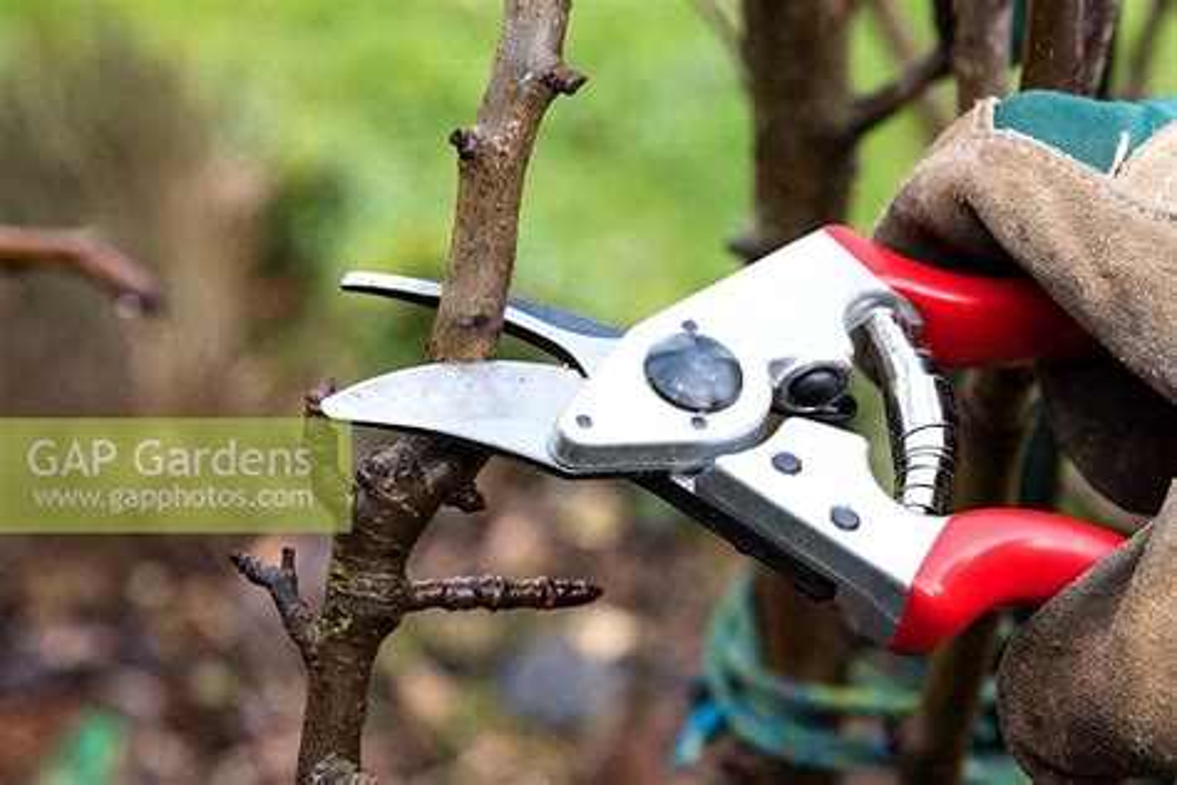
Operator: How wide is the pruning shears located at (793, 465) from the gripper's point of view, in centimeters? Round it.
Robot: Roughly 6cm.
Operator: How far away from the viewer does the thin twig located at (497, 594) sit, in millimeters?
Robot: The camera is 562mm from the thin twig located at (497, 594).
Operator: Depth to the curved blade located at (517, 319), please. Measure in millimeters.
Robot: It's 610mm away.
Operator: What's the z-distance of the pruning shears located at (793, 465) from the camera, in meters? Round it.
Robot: 0.58m from the camera.
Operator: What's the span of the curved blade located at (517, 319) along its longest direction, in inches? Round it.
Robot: Approximately 2in.
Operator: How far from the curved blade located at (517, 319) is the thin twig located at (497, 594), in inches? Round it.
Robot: It comes to 3in.
